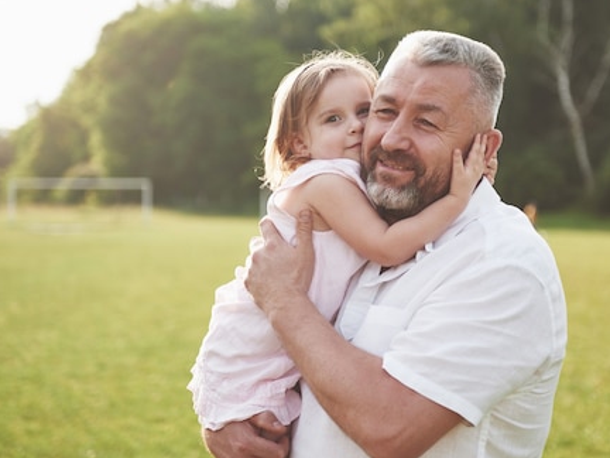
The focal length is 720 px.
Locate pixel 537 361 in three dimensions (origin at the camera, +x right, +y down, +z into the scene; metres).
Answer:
(0.61, 0.35, 1.88)

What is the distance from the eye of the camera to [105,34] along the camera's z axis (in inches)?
2485

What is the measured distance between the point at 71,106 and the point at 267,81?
27.7 metres

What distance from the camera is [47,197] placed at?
57.3m

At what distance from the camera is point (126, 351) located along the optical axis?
9.24 metres

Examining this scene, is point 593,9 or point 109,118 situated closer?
point 593,9

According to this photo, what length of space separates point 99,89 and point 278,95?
65.7 m

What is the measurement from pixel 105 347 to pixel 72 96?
6681cm

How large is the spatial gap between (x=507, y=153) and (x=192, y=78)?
26664 millimetres

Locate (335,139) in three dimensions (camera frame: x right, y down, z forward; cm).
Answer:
(12, -36, 288)

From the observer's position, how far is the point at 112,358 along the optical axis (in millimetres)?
8910

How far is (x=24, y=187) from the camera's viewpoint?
182 ft

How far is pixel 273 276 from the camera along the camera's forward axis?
2.26 metres

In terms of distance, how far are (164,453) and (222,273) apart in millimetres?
10485

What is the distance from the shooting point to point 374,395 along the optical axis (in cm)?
188

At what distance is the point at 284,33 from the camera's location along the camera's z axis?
199 ft

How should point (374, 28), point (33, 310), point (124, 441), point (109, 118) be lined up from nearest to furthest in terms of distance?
point (124, 441) < point (33, 310) < point (374, 28) < point (109, 118)

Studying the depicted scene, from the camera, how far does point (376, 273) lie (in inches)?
91.8

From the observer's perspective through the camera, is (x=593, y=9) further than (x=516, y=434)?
Yes

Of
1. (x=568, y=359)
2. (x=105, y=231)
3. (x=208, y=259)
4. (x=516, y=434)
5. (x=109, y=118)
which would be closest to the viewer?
(x=516, y=434)

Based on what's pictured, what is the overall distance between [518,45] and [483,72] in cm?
3744

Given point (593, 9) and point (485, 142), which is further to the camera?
point (593, 9)

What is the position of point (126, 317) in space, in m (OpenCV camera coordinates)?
(-2.76, 1.37, 11.40)
